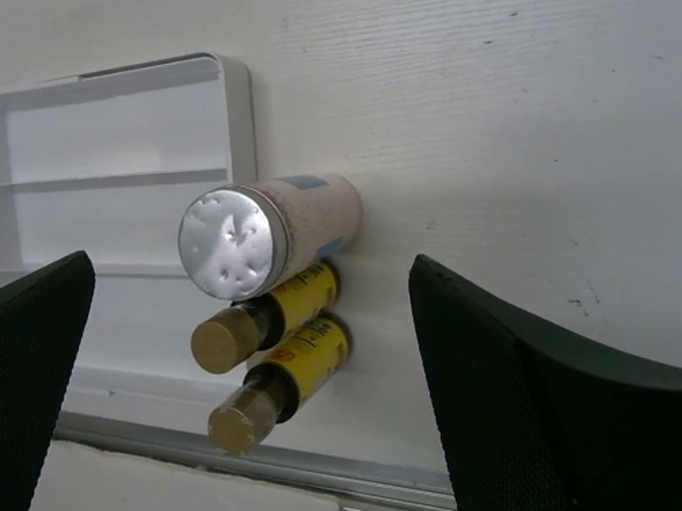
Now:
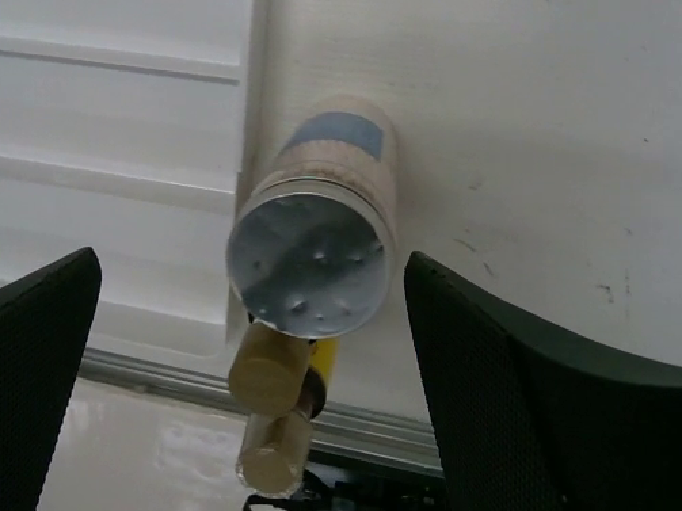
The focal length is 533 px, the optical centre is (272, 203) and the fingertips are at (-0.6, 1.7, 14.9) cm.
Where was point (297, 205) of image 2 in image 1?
[211, 200]
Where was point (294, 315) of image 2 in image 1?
[222, 281]
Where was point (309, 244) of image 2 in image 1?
[222, 226]
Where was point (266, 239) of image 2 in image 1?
[197, 228]
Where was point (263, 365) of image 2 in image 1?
[211, 328]
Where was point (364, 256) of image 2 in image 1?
[256, 228]
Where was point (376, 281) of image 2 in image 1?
[267, 244]
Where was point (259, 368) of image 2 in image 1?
[208, 331]
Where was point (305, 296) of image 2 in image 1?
[226, 265]
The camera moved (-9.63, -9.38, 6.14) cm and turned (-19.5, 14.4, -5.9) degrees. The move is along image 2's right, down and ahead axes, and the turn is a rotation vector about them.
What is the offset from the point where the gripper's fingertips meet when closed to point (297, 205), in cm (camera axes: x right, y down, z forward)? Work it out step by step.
Match in image 1: (211, 200)
Lens distortion: small
Corrected for the turn = (211, 200) rotated by (19.5, -14.4, 5.9) degrees = (69, -12)
Disparity in x = 69 - 297 = -228 px
Pixels from centre = 69 - 272 = -203 px
Depth = (focal length * move right - pixels from centre * move ahead) / disparity = (533 * (-9.63) - (-203) * 6.14) / (-228) = (-5132.79 - (-1246.42)) / (-228) = -3886.37 / (-228) = 17.0 cm
Right of the camera = (x - centre x) * depth / focal length = (297 - 272) * 17.0 / 533 = 0.8 cm
Down from the camera = (y - centre y) * depth / focal length = (205 - 203) * 17.0 / 533 = 0.1 cm
Offset = (right, down, depth) - fingertips = (0.8, 0.1, 17.0) - (-0.6, 1.7, 14.9) = (1.4, -1.6, 2.1) cm
Between the fingers? no
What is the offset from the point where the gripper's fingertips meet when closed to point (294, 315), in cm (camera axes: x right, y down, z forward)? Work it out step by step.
Match in image 1: (222, 281)
Lens distortion: small
Corrected for the turn = (222, 281) rotated by (19.5, -14.4, 5.9) degrees = (79, 83)
Disparity in y = 83 - 315 = -232 px
Pixels from centre = 83 - 203 = -120 px
Depth = (focal length * move down - pixels from centre * move ahead) / disparity = (533 * (-9.38) - (-120) * 6.14) / (-232) = (-4999.54 - (-736.8)) / (-232) = -4262.74 / (-232) = 18.4 cm
Right of the camera = (x - centre x) * depth / focal length = (294 - 272) * 18.4 / 533 = 0.8 cm
Down from the camera = (y - centre y) * depth / focal length = (315 - 203) * 18.4 / 533 = 3.9 cm
Offset = (right, down, depth) - fingertips = (0.8, 3.9, 18.4) - (-0.6, 1.7, 14.9) = (1.4, 2.2, 3.5) cm
Between the fingers? no
